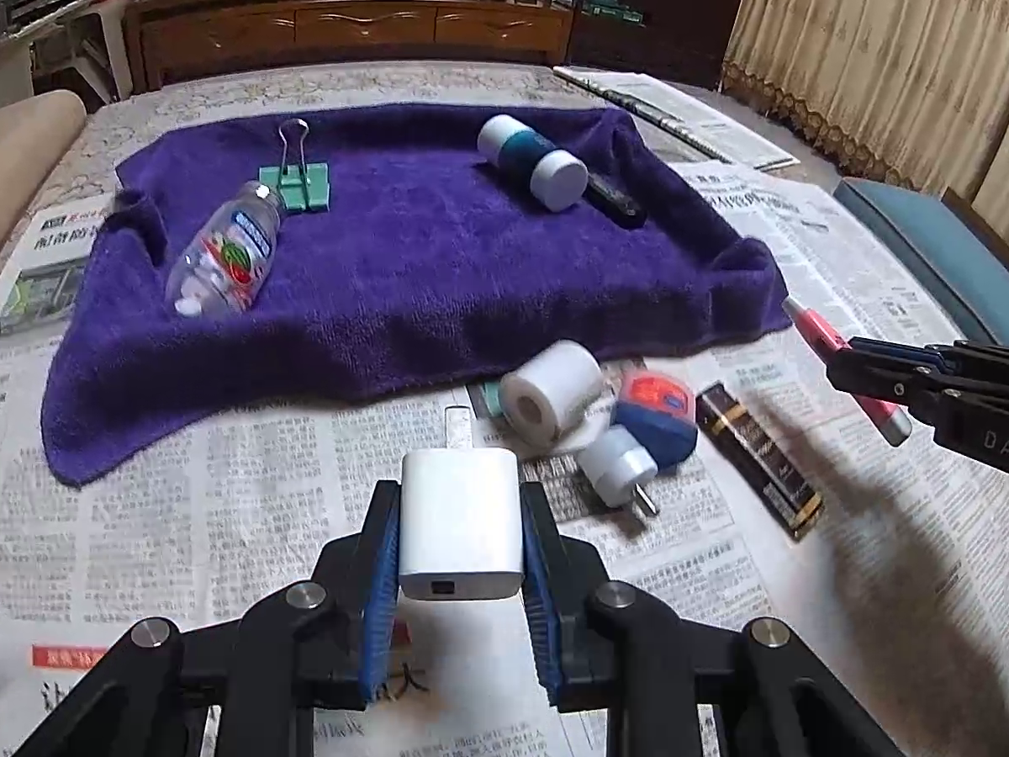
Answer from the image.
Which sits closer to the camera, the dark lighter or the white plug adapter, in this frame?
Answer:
the white plug adapter
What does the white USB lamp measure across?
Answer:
2.4 centimeters
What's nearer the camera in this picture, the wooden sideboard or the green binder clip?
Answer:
the green binder clip
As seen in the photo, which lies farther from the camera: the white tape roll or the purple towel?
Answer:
the purple towel
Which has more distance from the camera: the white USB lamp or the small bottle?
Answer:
the small bottle
